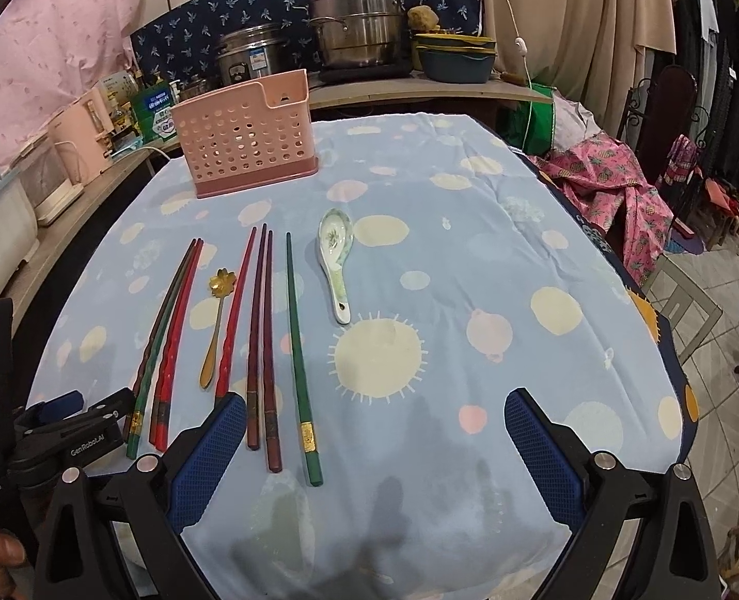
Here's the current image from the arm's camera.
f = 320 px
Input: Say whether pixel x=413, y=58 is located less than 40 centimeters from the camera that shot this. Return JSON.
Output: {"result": false}
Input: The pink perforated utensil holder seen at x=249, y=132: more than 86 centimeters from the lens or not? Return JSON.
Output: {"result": false}
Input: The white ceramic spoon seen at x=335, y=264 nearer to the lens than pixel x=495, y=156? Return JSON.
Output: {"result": true}
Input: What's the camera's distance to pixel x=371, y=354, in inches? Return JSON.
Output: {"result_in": 8.6}
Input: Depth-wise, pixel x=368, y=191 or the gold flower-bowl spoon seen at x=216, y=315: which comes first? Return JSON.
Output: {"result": "gold flower-bowl spoon seen at x=216, y=315"}
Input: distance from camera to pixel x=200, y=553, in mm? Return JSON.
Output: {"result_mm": 128}
